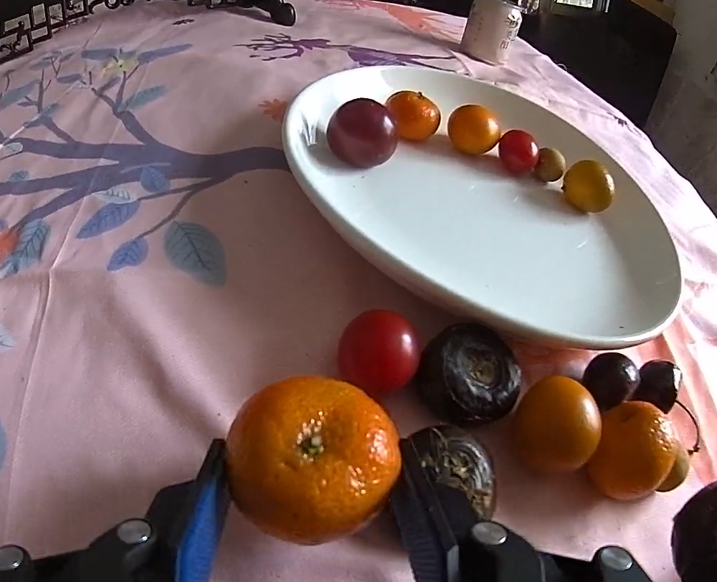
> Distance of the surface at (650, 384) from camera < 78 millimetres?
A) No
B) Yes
A) No
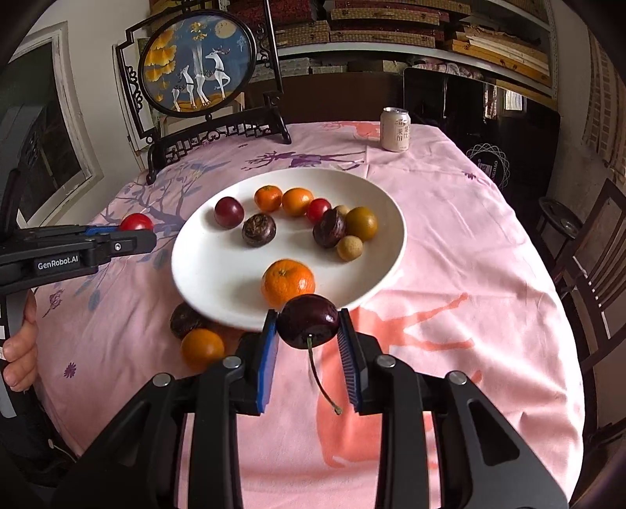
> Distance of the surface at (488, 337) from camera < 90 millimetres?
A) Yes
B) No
B) No
